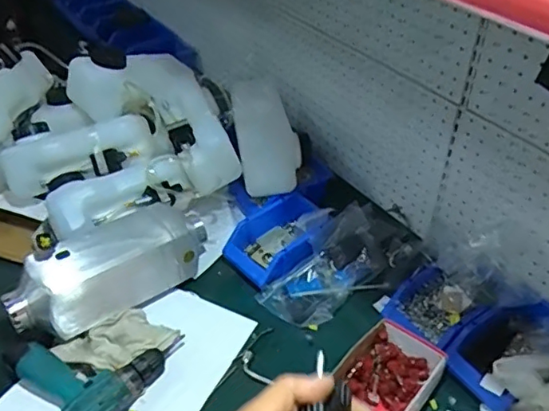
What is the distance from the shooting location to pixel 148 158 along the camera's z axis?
1.050m

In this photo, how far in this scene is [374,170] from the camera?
1147 mm

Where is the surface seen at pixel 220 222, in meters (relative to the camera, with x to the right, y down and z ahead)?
(-0.111, 0.035, 1.153)

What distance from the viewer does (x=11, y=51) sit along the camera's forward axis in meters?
1.124

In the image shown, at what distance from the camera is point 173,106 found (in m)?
1.166

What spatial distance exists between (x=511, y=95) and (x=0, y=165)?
90.3cm

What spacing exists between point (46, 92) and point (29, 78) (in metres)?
0.048

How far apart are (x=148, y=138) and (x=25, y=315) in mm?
396

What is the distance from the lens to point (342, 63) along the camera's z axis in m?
1.090

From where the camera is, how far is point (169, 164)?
1.020m

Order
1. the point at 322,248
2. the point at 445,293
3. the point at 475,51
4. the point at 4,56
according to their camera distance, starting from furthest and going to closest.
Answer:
the point at 4,56 → the point at 322,248 → the point at 445,293 → the point at 475,51

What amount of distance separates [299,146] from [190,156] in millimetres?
207

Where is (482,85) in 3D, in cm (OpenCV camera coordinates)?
(30.4, -17.5, 81.6)

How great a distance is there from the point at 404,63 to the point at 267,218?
14.54 inches

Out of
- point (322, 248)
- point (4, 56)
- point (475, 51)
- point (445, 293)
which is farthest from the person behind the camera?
point (4, 56)

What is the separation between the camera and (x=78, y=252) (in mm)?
873

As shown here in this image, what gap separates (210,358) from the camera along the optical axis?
90.2 centimetres

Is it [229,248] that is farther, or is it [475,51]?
[229,248]

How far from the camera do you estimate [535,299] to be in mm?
847

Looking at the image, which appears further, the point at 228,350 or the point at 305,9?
the point at 305,9

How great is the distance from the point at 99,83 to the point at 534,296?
2.804 feet

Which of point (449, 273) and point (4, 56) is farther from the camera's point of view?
point (4, 56)

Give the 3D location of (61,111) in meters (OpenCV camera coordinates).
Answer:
(-0.442, -0.195, 1.162)
